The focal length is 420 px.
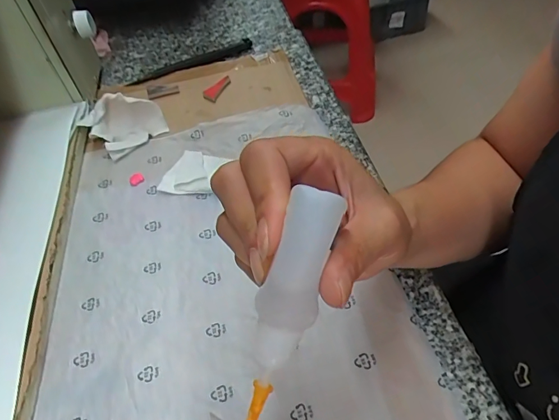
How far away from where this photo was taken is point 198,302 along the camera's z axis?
274mm

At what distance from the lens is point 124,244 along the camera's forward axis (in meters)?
0.310

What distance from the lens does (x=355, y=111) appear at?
5.201ft

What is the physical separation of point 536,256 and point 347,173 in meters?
0.145

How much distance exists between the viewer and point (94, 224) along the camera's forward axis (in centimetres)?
32.9

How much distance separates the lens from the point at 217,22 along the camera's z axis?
1.920 ft

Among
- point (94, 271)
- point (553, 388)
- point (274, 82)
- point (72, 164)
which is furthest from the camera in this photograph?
point (274, 82)

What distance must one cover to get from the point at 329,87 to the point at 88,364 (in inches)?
13.18

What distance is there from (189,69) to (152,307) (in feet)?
0.976

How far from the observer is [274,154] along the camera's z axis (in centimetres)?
15.3

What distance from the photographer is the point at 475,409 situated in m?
0.227

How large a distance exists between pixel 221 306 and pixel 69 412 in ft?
0.338

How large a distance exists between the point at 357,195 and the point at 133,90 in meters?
0.361

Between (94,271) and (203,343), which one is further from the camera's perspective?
(94,271)

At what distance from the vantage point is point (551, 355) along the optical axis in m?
0.230

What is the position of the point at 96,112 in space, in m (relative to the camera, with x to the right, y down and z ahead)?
(-0.172, -0.091, 0.390)

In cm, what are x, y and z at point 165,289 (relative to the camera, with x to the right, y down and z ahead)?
(-7.8, 5.4, 28.4)

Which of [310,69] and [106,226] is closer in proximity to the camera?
[106,226]

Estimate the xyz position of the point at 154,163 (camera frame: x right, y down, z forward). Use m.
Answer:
(-0.112, -0.041, 0.372)

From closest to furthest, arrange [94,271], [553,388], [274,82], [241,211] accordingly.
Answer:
[241,211]
[553,388]
[94,271]
[274,82]

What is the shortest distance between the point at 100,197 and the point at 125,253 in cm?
7.0

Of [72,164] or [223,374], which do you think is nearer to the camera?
[223,374]

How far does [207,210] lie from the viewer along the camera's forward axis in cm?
32.4
